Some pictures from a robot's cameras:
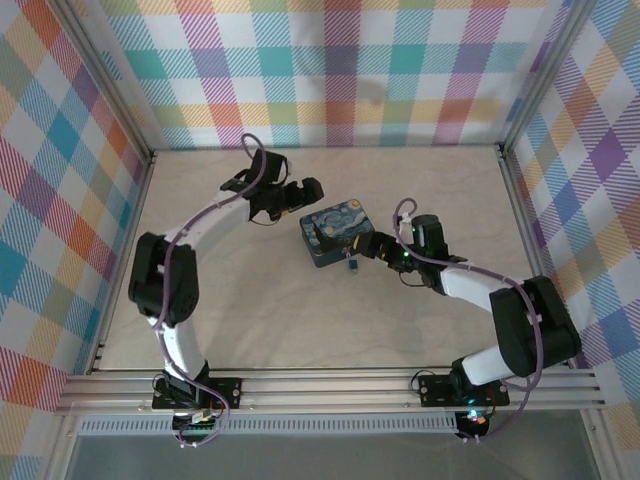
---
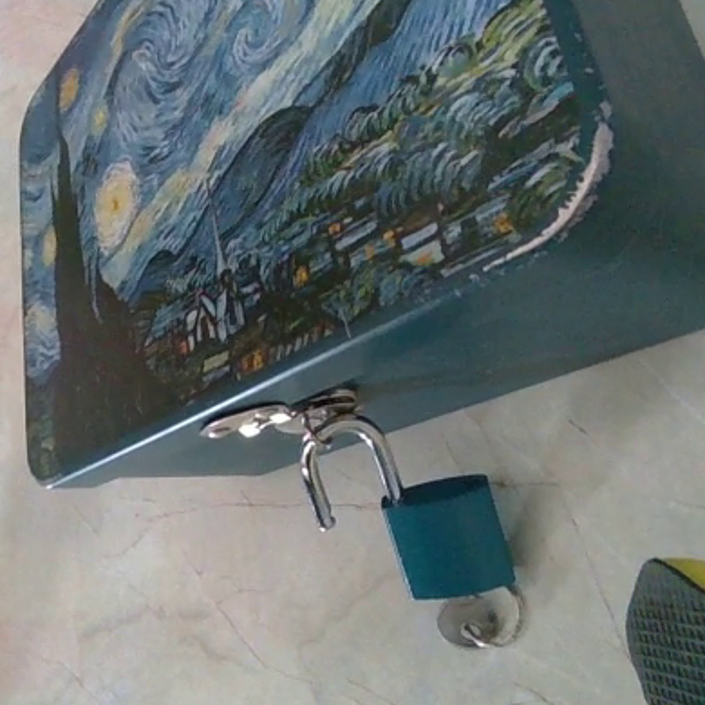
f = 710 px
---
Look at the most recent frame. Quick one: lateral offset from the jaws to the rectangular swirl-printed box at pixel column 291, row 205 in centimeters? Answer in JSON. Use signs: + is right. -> {"right_cm": 0.3}
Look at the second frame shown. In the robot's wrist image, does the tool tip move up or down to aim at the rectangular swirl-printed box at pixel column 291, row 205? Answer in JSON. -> {"value": "up"}
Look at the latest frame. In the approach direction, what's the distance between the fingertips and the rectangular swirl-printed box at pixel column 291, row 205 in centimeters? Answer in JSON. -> {"value_cm": 5.3}
